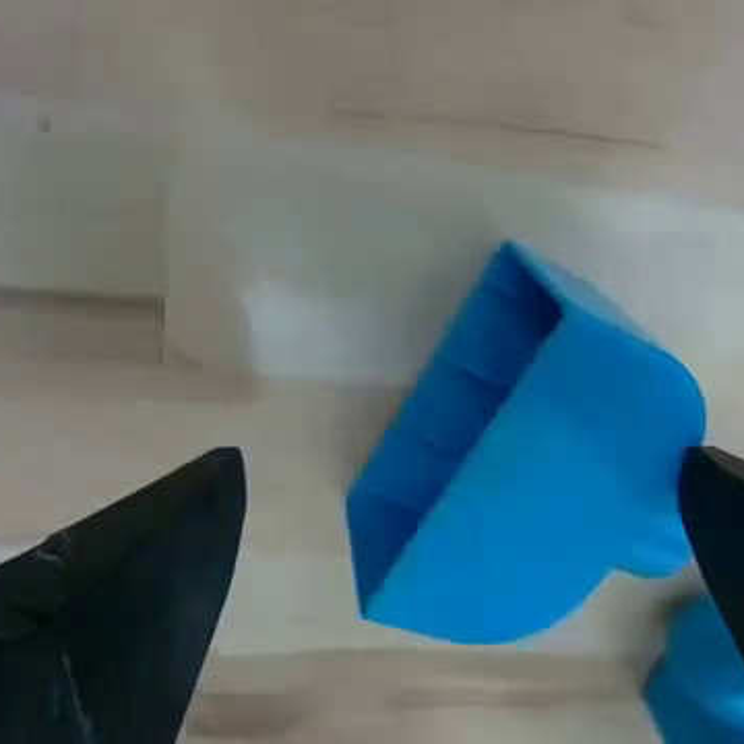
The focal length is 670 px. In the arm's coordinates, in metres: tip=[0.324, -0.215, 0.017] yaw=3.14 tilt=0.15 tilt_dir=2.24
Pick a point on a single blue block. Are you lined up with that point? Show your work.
Single blue block: at (532, 447)
Where the gripper would land: (480, 481)
Offset right in the picture ≈ 0.007 m
Offset up in the picture ≈ 0.009 m
Picture right, in the arm's axes = (cos(yaw), sin(yaw)) = (cos(3.14), sin(3.14)) = (-1.000, 0.002)
Picture up, in the arm's axes = (-sin(yaw), cos(yaw)) = (-0.002, -1.000)
Move = offset right × picture right + offset up × picture up = 0.007 × (-1.000, 0.002) + 0.009 × (-0.002, -1.000) = (-0.007, -0.009) m
Goal = tip + move = (0.324, -0.215) + (-0.007, -0.009) = (0.317, -0.224) m
Distance to move = √((-0.007)² + (-0.009)²) = 0.011 m
Lined up (within 0.02 m)? 0.011 < 0.02, so yes
